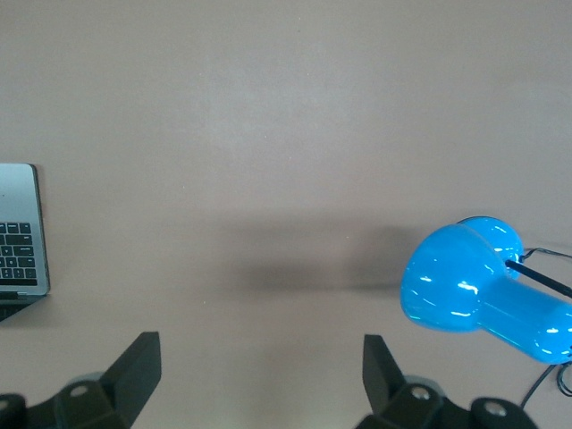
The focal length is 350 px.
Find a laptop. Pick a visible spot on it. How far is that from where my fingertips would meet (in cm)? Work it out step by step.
Where the fingertips would meet: at (265, 341), depth ≈ 16.4 cm
Laptop: at (24, 279), depth ≈ 55.2 cm
Forward = object depth − fingertip depth = 55.2 − 16.4 = 38.8 cm
Right of the fingertips ≈ -41.4 cm
Down from the fingertips ≈ 4.3 cm
Straight-line distance = √(forward² + right² + down²) = √(38.8² + (-41.4)² + 4.3²) = 56.9 cm
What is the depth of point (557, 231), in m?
0.552
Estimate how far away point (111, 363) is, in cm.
58.8
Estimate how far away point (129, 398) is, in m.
0.120
